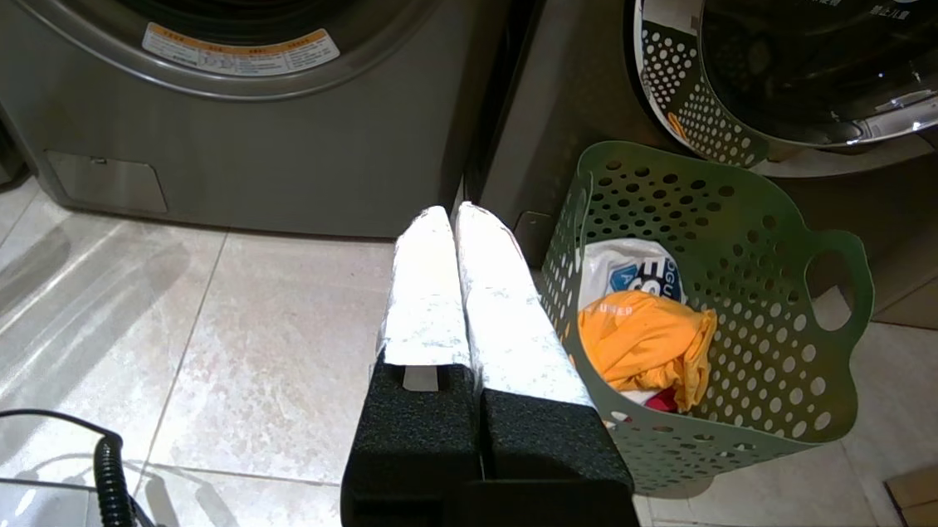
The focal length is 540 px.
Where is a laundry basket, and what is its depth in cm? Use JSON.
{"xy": [656, 195], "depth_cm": 75.4}
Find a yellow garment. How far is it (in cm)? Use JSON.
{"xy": [644, 334], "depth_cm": 71.2}
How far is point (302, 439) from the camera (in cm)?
72.2
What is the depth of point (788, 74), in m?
0.628
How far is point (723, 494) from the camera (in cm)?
75.0
